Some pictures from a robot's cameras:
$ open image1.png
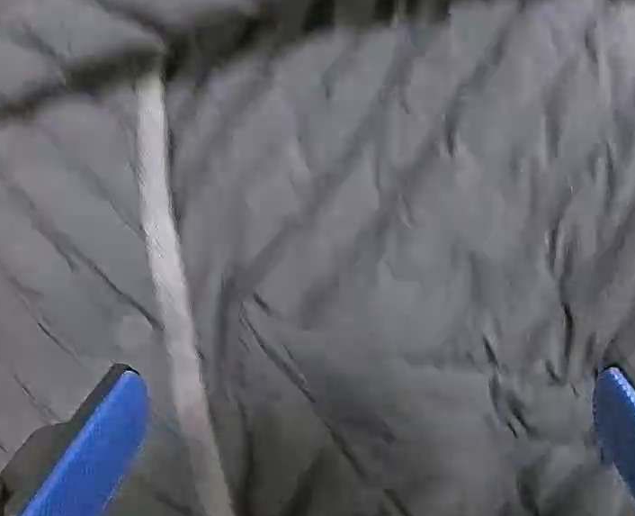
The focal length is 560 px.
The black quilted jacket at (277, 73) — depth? about 7.0 inches
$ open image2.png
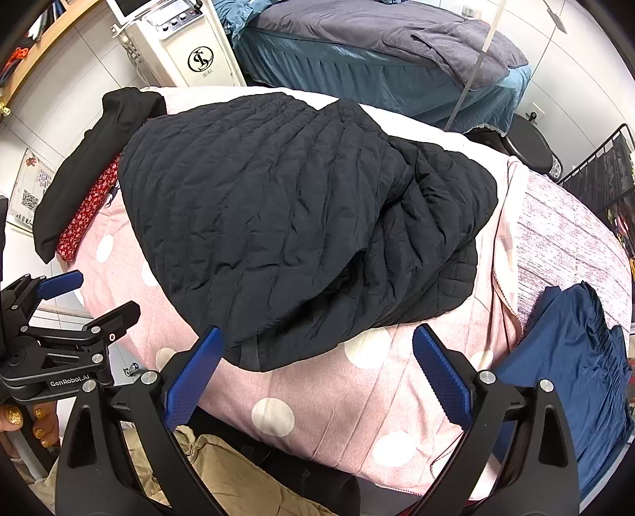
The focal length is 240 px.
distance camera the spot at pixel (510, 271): about 12.2 inches
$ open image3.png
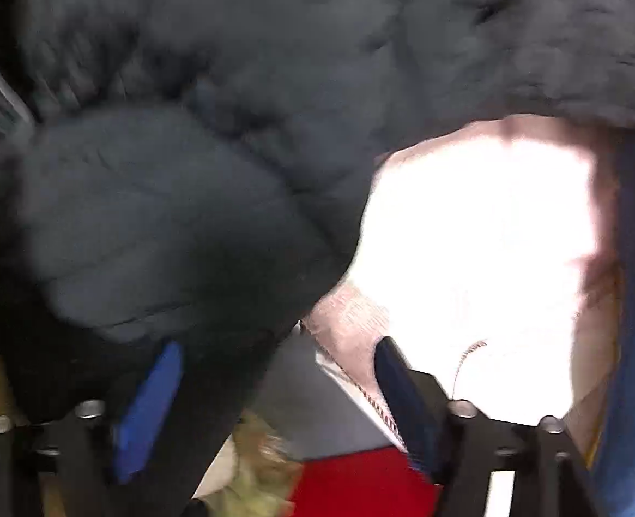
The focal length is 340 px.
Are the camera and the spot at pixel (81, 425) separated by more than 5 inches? no
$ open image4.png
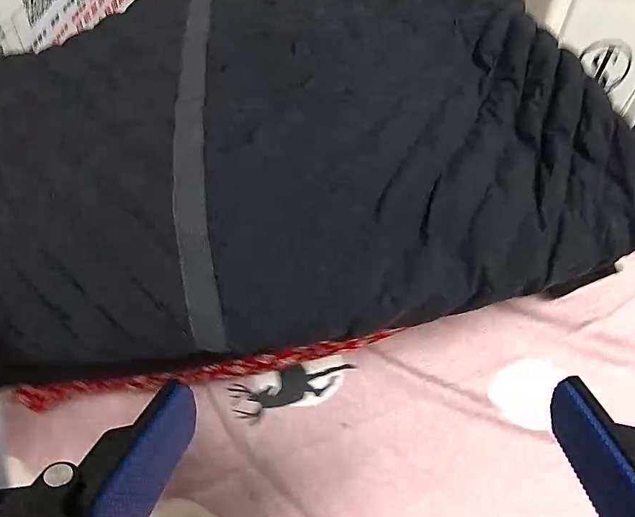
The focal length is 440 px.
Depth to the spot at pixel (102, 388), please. about 13.8 inches
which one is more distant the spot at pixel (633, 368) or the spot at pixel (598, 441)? the spot at pixel (633, 368)
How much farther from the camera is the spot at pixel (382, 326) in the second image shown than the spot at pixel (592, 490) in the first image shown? 6.8 inches
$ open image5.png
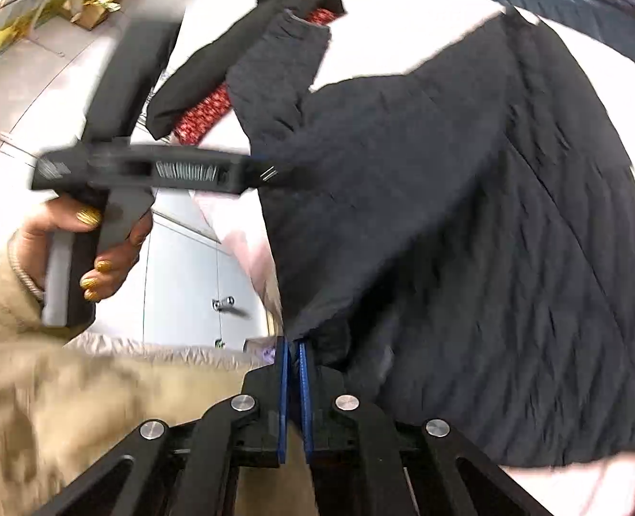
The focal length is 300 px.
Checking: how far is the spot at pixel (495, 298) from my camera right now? about 7.4 inches
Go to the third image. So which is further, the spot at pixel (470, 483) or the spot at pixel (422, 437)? the spot at pixel (422, 437)
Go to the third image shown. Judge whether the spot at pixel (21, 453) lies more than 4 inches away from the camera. no
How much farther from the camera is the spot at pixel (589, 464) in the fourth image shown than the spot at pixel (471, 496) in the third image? 1.4 inches
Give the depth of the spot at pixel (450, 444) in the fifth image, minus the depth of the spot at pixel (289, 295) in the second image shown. -3.6 inches
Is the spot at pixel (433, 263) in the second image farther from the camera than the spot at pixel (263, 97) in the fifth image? no
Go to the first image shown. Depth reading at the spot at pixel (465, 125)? about 6.5 inches
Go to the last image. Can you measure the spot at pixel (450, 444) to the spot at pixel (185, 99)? about 29.7 inches
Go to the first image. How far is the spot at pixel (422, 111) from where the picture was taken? about 6.6 inches
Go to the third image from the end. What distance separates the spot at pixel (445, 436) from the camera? about 2.7 inches
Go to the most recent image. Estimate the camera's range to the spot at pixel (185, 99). about 22.7 inches
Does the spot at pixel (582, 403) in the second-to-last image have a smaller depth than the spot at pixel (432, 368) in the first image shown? yes
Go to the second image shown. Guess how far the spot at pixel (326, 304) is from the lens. about 6.8 inches
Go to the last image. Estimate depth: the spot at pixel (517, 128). about 8.3 inches
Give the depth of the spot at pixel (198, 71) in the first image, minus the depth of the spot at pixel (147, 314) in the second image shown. -7.5 inches
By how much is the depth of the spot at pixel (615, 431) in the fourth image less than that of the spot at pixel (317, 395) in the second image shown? 9.7 inches
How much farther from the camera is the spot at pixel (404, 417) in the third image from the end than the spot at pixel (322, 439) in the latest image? 0.9 inches
